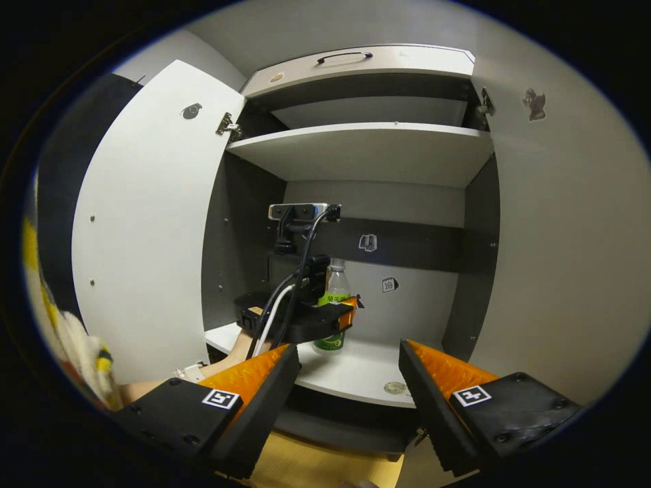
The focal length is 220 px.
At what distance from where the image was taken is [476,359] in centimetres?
17.6

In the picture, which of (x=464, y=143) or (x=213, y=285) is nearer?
(x=464, y=143)

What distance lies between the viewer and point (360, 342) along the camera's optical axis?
18.15 inches

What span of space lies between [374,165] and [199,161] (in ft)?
1.12

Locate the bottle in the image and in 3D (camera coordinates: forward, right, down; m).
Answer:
[334, 284], at (0.412, 0.017, 0.089)

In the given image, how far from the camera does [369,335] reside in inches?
19.77

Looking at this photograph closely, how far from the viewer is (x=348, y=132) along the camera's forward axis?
0.29 m

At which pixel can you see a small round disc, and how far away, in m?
(395, 388), 0.274 m

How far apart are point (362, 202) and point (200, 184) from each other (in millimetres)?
368

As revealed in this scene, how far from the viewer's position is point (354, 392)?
26.5 centimetres

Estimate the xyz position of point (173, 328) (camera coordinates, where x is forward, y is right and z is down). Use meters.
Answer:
(0.305, -0.290, 0.174)

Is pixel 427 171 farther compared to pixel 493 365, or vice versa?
pixel 427 171

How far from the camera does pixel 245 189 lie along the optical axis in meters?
0.46

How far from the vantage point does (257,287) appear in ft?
1.80

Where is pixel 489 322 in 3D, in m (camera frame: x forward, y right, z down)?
(0.179, 0.184, 0.101)

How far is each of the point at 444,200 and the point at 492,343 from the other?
15.31 inches

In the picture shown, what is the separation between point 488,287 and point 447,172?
271 mm

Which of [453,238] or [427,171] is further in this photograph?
[453,238]

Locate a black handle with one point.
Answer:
(343,55)

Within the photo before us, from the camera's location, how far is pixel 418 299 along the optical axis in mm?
462
